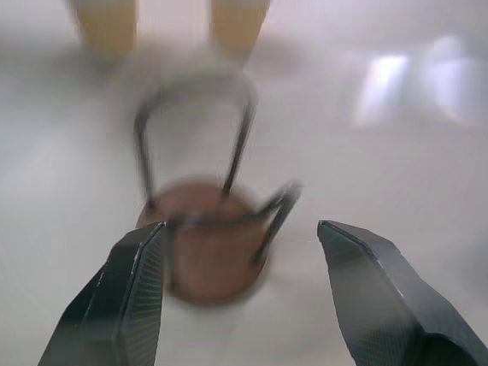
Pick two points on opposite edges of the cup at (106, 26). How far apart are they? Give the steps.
Physical size ≈ 5.5 cm
Edges: (79, 26), (136, 26)
Apparent size = 136 - 79 = 57 px
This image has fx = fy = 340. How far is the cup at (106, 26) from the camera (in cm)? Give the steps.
Depth = focal length · physical size / apparent size = 340 · 5.5 / 57 = 32.8 cm
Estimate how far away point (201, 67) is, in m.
0.358
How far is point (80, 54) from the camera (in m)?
0.351
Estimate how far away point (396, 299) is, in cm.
6.4
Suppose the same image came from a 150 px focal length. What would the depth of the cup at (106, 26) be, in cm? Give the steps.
Depth = focal length · physical size / apparent size = 150 · 5.5 / 57 = 14.5 cm
